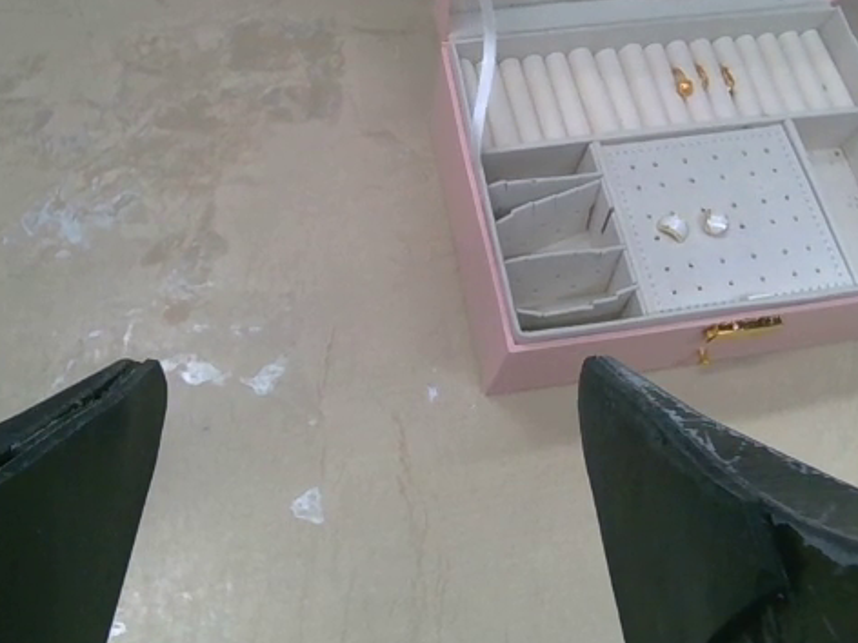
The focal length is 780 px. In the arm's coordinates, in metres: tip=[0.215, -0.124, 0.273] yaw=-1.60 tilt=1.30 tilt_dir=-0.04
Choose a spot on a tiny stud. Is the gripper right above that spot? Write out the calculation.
Tiny stud: at (673, 227)
Spot straight below the gripper: (368, 540)
Error right in the image ≈ 0.142 m
Error up in the image ≈ 0.133 m
Image right, in the arm's axes = (cos(yaw), sin(yaw)) = (cos(-1.60), sin(-1.60)) = (-0.029, -1.000)
Image up, in the arm's axes = (-sin(yaw), cos(yaw)) = (1.000, -0.029)
Move = error right * image right + error up * image up = 0.142 * (-0.029, -1.000) + 0.133 * (1.000, -0.029) = (0.129, -0.146) m
Target = tip + move = (0.215, -0.124) + (0.129, -0.146) = (0.344, -0.270) m
Distance to move = sqrt(0.129^2 + (-0.146)^2) = 0.195 m
Lined up (within 0.02 m)? 0.195 >= 0.02, so no
